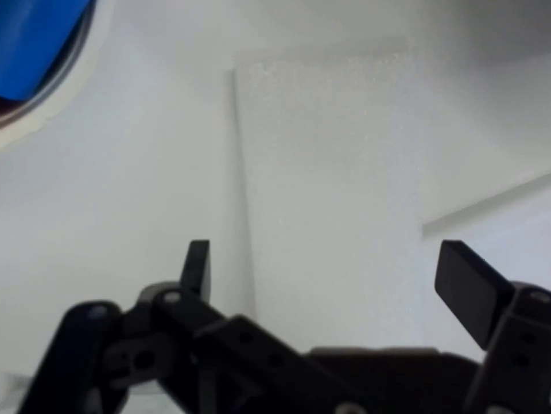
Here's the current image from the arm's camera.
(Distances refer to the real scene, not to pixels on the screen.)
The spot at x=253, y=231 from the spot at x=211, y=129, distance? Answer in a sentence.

The spot at x=253, y=231 and the spot at x=211, y=129 sit about 0.071 meters from each other.

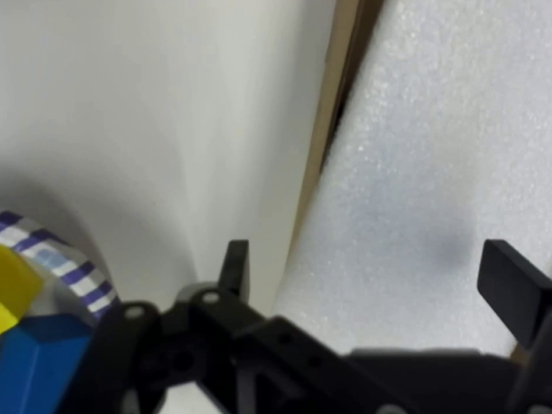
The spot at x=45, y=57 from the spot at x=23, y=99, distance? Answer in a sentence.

The spot at x=45, y=57 and the spot at x=23, y=99 sit about 0.020 meters from each other.

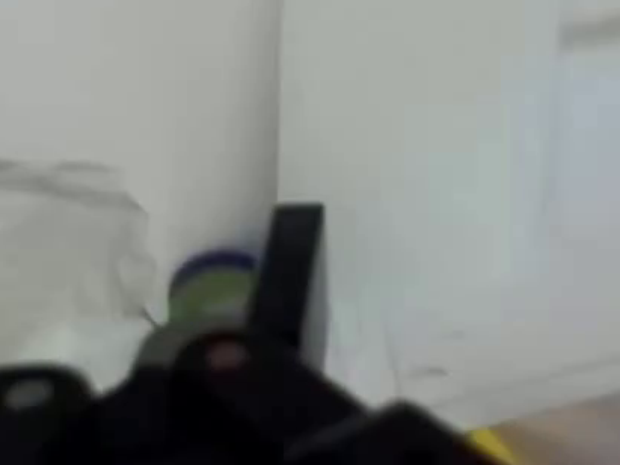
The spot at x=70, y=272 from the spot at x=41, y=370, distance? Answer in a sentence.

The spot at x=70, y=272 and the spot at x=41, y=370 sit about 0.400 meters from each other.

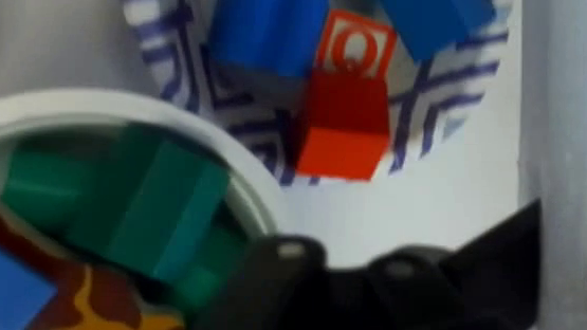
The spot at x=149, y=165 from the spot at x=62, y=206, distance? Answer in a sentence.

The spot at x=149, y=165 and the spot at x=62, y=206 sit about 0.035 meters from each other.

